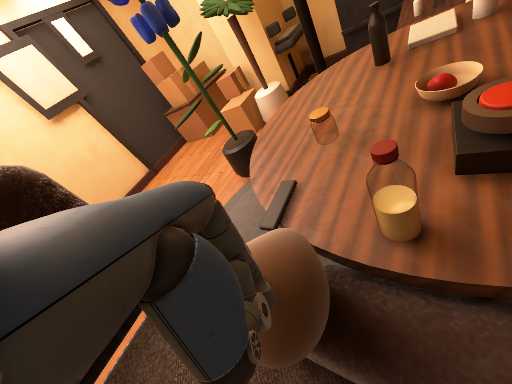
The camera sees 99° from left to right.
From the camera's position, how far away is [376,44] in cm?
75.3

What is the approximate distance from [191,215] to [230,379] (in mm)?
94

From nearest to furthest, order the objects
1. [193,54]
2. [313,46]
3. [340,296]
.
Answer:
[340,296]
[193,54]
[313,46]

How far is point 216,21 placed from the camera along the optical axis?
2683 mm

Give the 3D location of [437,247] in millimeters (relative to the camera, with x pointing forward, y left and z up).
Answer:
(327, -272, -83)

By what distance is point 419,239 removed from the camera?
13.65 inches

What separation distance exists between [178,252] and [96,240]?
0.036 metres

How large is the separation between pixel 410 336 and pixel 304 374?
10.01 inches

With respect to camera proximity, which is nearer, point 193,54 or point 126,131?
point 193,54

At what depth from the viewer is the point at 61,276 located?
6.4cm

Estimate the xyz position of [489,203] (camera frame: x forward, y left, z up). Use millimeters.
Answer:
(332, -356, -18)

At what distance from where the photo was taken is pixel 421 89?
0.558 metres

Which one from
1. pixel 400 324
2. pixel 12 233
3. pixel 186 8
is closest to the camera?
pixel 12 233

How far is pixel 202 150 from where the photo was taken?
3.508 m

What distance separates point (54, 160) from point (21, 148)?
1.043 feet

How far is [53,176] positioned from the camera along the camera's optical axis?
2.869 meters

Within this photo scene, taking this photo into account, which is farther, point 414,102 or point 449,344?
point 414,102

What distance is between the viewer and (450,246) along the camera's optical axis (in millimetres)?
320

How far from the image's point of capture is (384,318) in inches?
12.54

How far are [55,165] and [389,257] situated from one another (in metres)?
3.854

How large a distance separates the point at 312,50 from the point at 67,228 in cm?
245.9

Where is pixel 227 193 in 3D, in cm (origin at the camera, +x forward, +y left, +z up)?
(223.4, 29.2, -1.5)

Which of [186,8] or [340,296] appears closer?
[340,296]
